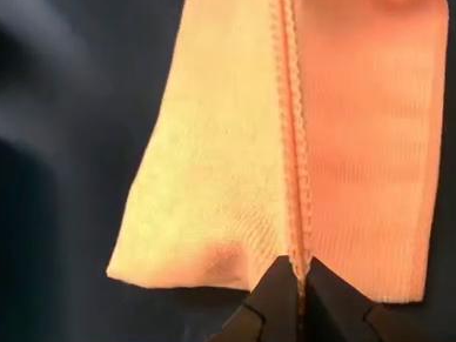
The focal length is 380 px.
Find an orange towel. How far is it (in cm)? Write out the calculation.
Pixel: (321, 105)
Endpoints: (154, 132), (438, 150)
Span in pixels = sqrt((438 - 154)^2 + (150 - 132)^2) = 285 px
True span ≈ 13.3 cm
Distance = focal length * true span / span in pixels = 380 * 13.3 / 285 = 17.7 cm
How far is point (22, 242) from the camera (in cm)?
23.7
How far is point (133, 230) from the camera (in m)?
0.179
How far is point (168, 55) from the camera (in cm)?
25.4
